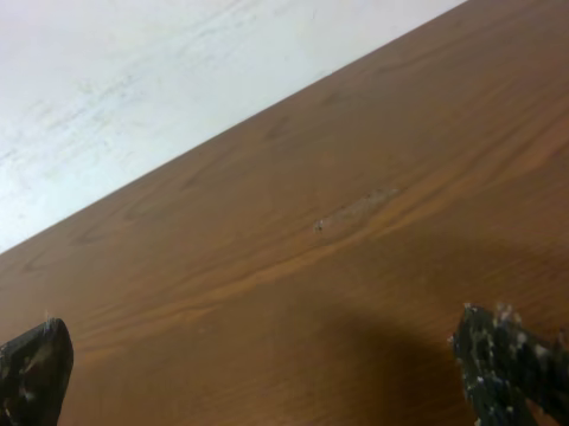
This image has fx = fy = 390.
Tell me which of the point at 228,365 and the point at 305,213 is more distant from the lens. Answer: The point at 305,213
I want the depth gap: how far behind the point at 498,399 is the point at 69,304 in cm? Answer: Approximately 37.0 cm
How far does the point at 168,36 lie from the point of view of this shot in cm? Answer: Approximately 51.1 cm
Camera distance of the point at 481,406 in cm? Answer: Approximately 8.3 cm
Quick sanity check: the point at 222,258 more than 20 cm out from the camera? Answer: Yes
If you stretched a string from the point at 305,213 straight to the point at 69,304, how long would it be in cm? Answer: Approximately 30.9 cm
